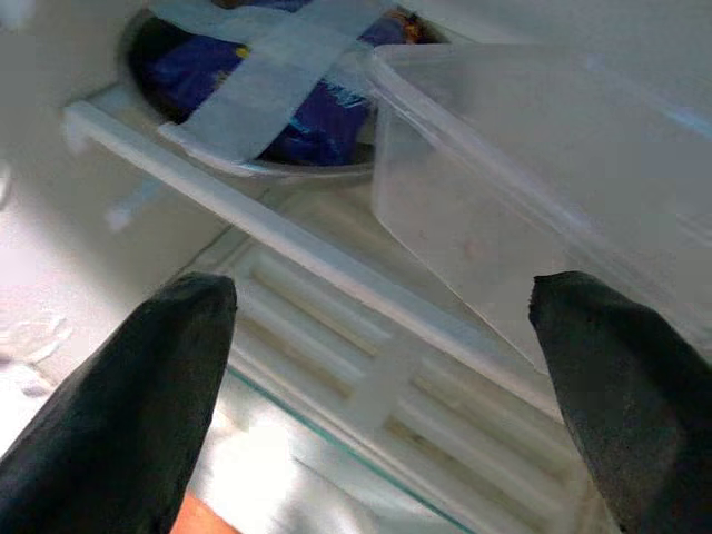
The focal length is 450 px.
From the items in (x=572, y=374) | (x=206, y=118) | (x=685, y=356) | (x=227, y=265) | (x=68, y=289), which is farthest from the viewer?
(x=227, y=265)

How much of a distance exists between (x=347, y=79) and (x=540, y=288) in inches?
5.02

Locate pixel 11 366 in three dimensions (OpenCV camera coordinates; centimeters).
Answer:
(-20.4, 6.1, 26.2)

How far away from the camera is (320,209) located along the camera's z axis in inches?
15.06

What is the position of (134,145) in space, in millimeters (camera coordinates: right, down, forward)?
(-94, -51, 187)

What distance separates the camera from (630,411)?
0.221 ft

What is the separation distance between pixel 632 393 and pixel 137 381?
0.072 m

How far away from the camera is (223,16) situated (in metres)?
0.203

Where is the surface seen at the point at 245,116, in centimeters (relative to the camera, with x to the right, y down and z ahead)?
(-4.1, -5.6, 16.7)

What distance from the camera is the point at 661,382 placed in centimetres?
6.2

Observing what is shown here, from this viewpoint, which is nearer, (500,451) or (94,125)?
(94,125)

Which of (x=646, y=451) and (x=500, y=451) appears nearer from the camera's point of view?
(x=646, y=451)

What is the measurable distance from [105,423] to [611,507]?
7.8 cm

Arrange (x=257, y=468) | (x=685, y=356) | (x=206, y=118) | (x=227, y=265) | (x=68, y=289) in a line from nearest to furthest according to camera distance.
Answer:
(x=685, y=356) < (x=206, y=118) < (x=68, y=289) < (x=227, y=265) < (x=257, y=468)

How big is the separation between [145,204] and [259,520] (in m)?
0.349

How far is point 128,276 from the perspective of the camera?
0.301 metres

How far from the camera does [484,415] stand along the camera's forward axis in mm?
297

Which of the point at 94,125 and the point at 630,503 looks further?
the point at 94,125

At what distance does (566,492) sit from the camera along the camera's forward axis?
275mm

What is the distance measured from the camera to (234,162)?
155 millimetres

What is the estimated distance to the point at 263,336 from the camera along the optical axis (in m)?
0.314

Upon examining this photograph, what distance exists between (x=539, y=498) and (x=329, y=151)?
0.246 m

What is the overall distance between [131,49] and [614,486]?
22.4 centimetres
